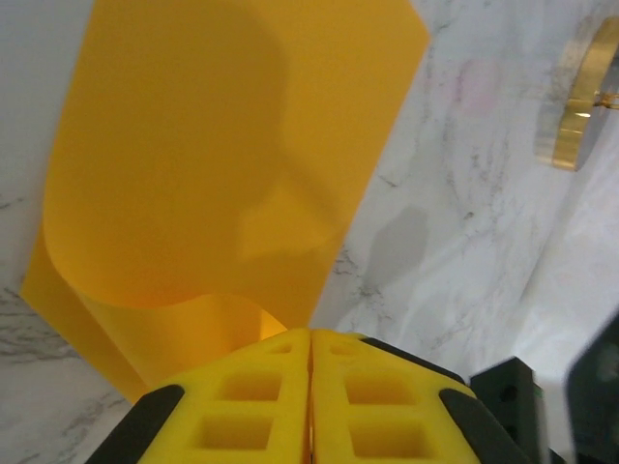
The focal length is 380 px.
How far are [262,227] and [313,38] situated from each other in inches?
2.14

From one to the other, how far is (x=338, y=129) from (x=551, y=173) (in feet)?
1.317

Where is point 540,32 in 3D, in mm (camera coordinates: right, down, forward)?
(145, -123, 233)

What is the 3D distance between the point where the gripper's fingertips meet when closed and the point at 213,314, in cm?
3.0

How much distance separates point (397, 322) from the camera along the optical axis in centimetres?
22.4

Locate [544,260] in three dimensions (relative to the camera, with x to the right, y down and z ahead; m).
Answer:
(0.390, 0.050, 0.620)

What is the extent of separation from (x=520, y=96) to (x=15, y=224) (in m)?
0.279

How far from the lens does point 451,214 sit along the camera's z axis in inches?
8.89

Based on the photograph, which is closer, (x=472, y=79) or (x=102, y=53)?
(x=102, y=53)

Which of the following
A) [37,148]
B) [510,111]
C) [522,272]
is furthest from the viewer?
[522,272]

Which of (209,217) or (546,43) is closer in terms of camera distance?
(209,217)

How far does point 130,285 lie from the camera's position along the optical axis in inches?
3.40

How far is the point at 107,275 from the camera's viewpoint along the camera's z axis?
3.21 inches

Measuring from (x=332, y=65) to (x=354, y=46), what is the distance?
0.011 metres

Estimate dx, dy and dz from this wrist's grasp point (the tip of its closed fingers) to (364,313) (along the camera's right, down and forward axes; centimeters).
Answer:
(2.6, 1.1, 8.9)

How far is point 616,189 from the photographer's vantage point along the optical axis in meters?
0.588

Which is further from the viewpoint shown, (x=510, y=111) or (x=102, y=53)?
(x=510, y=111)

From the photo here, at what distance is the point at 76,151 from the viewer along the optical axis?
69mm

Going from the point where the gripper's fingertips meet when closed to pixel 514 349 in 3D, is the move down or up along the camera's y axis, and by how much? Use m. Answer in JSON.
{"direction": "down", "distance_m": 0.168}

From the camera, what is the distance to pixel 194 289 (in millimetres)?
101

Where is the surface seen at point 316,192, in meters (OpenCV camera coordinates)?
(0.003, -0.012, 0.125)

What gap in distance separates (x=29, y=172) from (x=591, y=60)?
438mm

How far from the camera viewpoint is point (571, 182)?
0.556 meters

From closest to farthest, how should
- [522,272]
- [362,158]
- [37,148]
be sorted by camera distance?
[37,148], [362,158], [522,272]

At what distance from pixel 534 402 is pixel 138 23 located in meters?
0.159

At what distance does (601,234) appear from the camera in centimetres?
58.8

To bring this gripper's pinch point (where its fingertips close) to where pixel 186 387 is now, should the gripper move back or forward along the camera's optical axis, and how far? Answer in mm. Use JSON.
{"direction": "back", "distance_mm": 32}
